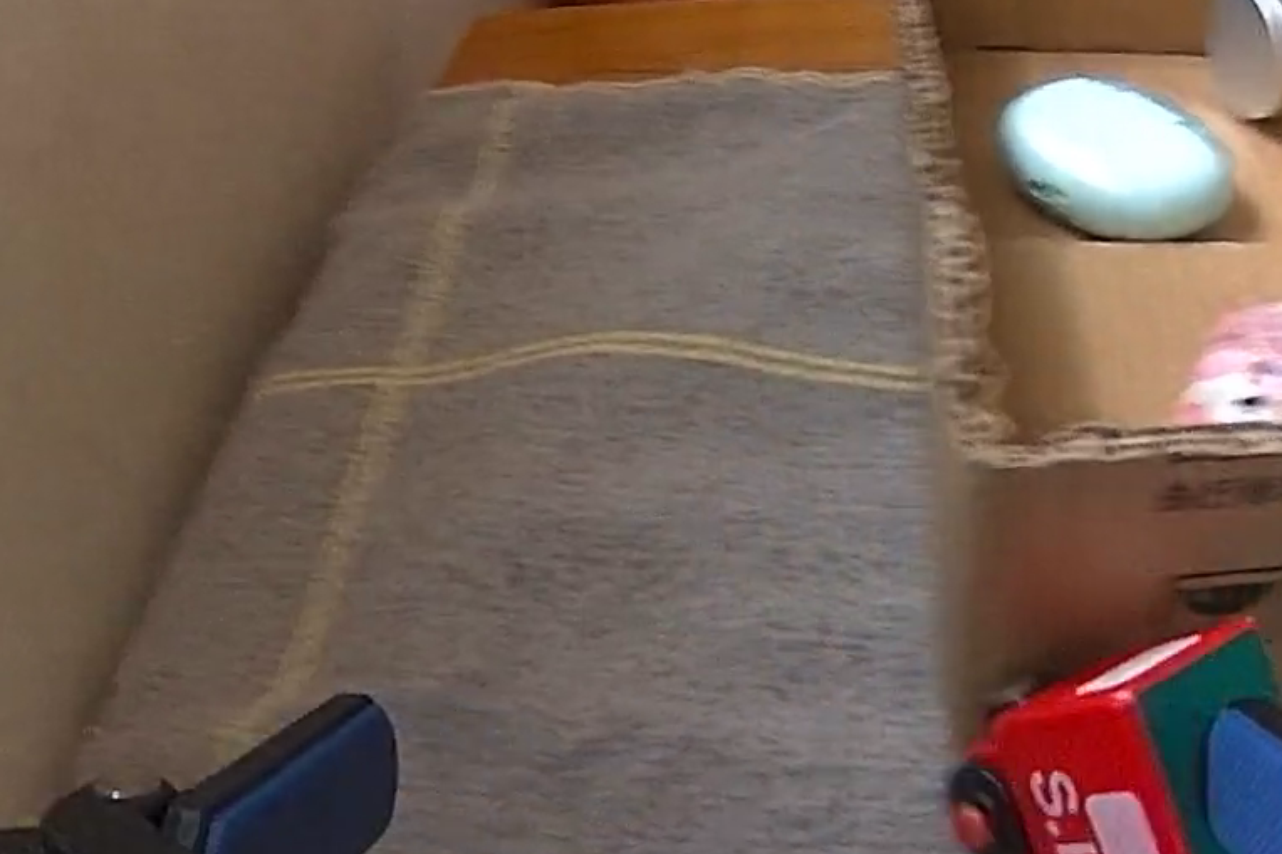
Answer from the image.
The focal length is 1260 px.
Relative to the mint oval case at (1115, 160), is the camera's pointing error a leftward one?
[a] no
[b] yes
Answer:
[b]
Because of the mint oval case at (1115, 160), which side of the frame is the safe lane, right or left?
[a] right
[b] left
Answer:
[b]
